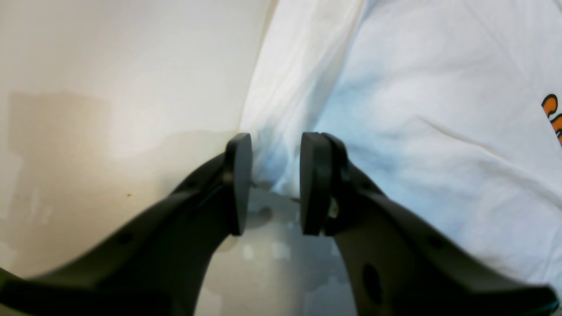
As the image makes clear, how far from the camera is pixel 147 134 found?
135 mm

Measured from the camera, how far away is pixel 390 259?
0.219 feet

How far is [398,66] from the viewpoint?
6.15 inches

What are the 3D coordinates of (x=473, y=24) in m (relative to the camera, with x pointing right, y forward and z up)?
(0.131, 0.163, 0.094)

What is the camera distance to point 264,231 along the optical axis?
0.16 metres

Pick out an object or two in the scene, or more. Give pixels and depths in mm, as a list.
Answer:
- shirt (417, 109): 161 mm

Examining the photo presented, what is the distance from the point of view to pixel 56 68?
0.395ft

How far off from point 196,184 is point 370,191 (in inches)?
2.43

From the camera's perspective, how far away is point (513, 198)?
0.642 feet

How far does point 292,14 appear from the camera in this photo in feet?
0.45

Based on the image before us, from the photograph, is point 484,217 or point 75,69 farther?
point 484,217

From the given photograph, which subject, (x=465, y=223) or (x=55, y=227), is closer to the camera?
(x=55, y=227)

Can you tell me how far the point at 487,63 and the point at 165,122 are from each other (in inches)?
8.76

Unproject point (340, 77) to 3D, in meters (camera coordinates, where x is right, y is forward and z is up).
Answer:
(0.034, 0.149, 0.052)

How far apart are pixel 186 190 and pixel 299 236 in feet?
0.33

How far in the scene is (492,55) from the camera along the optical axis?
0.17 meters

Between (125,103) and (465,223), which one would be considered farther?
(465,223)

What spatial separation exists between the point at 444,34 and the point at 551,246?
0.691ft
